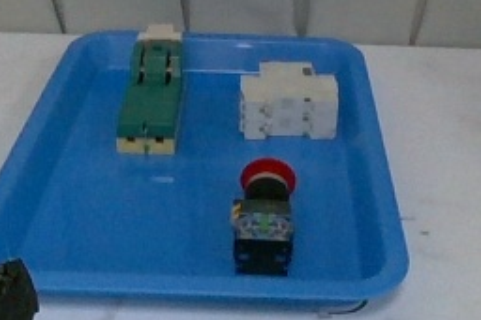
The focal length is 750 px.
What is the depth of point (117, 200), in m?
0.528
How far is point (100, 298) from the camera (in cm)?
45.0
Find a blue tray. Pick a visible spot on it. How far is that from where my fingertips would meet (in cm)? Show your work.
Where the fingertips would meet: at (322, 271), depth: about 10.2 cm
Blue tray: at (113, 224), depth: about 50.6 cm
Ahead = object depth - fingertip depth = 50.6 - 10.2 = 40.4 cm
Right of the fingertips: about -10.5 cm
Down from the fingertips: about 5.4 cm
Straight-line distance = sqrt(ahead^2 + right^2 + down^2) = sqrt(40.4^2 + (-10.5)^2 + 5.4^2) = 42.1 cm
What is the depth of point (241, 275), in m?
0.466
